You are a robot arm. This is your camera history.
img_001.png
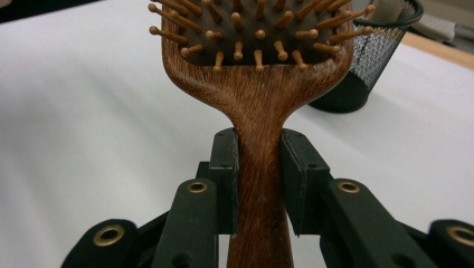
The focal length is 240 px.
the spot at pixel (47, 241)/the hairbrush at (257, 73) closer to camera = hairbrush at (257, 73)
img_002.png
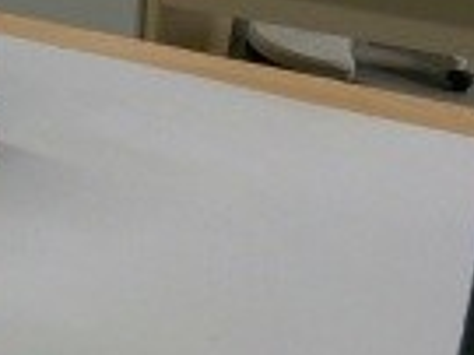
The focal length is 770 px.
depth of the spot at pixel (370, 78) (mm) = 2150
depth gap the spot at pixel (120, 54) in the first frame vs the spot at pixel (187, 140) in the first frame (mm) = 92
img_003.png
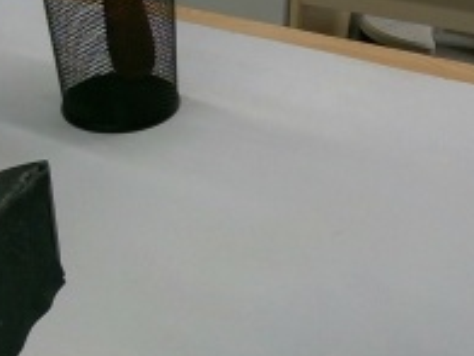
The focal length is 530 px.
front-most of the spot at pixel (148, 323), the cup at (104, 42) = spot at pixel (148, 323)
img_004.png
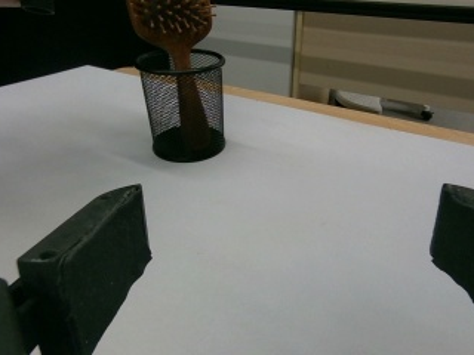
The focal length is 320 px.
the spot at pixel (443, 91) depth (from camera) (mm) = 1233
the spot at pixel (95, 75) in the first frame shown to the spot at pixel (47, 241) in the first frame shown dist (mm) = 190
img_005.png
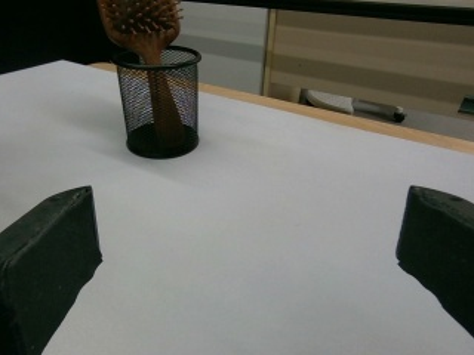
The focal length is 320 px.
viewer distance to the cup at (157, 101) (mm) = 305
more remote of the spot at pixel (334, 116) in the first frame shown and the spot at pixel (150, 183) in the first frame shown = spot at pixel (334, 116) in the first frame shown
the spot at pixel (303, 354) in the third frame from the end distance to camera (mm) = 208
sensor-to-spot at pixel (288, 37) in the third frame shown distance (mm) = 547
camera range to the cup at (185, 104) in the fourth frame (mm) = 314
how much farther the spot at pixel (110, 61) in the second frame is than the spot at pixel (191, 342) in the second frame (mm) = 222
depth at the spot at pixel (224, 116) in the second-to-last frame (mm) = 455
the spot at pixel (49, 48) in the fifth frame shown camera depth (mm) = 1086
